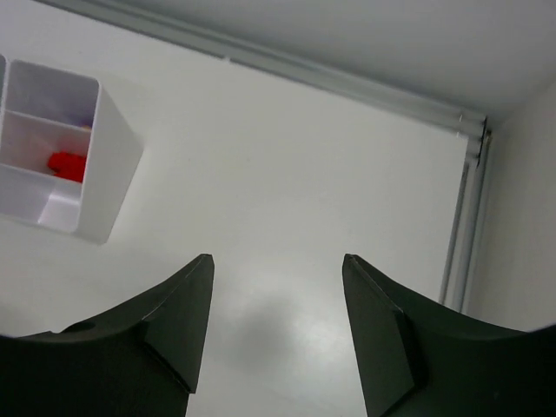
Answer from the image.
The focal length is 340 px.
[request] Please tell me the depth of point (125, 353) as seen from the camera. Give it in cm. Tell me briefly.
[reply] The z-distance from the camera to point (125, 353) is 6.5 cm.
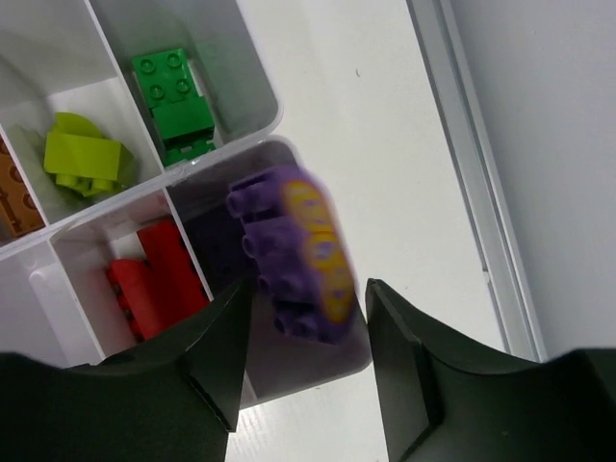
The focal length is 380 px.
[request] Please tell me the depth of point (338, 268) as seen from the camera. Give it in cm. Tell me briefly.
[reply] The z-distance from the camera to point (338, 268) is 13.2 cm.
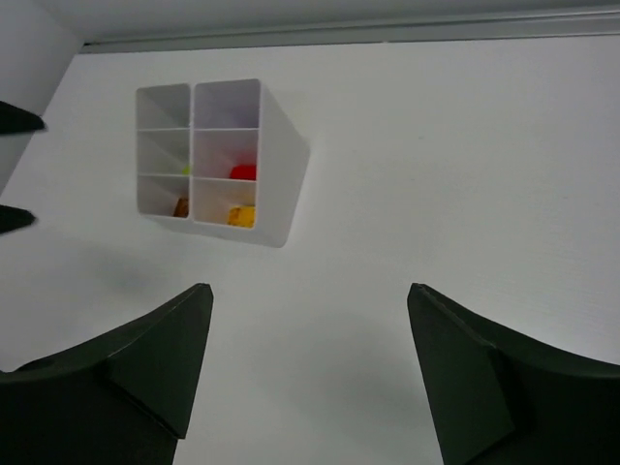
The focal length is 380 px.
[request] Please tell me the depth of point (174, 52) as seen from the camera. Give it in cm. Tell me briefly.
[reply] The z-distance from the camera to point (174, 52) is 69.9 cm.
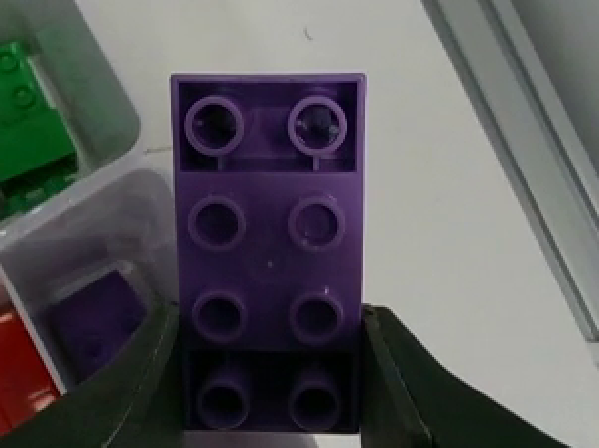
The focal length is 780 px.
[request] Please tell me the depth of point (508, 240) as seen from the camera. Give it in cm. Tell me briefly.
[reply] The z-distance from the camera to point (508, 240) is 37.0 cm.
